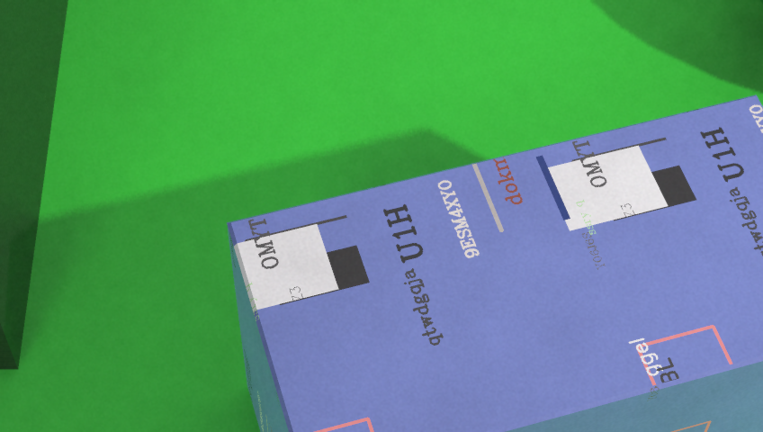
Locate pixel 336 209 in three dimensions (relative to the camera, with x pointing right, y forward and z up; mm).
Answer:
(-10, 330, 1)

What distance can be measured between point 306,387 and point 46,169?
152 millimetres

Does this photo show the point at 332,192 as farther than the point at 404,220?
Yes

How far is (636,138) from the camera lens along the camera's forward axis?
0.341m

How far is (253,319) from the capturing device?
1.052 ft

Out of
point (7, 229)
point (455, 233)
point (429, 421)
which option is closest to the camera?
point (429, 421)

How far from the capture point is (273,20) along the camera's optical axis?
1.505 ft

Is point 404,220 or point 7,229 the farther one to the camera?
point 7,229

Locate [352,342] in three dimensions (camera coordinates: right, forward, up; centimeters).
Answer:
(-0.6, 31.2, -2.5)

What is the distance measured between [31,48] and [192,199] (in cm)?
5.9

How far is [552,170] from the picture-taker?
1.103 ft

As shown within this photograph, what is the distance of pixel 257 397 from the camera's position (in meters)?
0.364

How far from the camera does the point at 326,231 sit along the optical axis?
0.327 m

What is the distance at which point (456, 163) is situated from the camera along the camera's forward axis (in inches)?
16.96

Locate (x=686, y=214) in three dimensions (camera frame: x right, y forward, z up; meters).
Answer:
(0.065, 0.330, 0.000)

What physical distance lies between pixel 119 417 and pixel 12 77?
0.292 ft

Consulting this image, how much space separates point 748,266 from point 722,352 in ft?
0.071

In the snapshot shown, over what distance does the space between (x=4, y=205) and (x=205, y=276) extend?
5.8 cm

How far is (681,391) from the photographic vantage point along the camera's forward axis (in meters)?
0.312

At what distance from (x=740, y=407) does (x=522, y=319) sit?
5.3 cm

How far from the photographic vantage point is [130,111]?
1.441ft

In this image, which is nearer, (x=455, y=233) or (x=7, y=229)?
(x=455, y=233)

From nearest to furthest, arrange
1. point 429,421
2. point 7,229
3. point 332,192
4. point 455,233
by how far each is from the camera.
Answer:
point 429,421, point 455,233, point 7,229, point 332,192
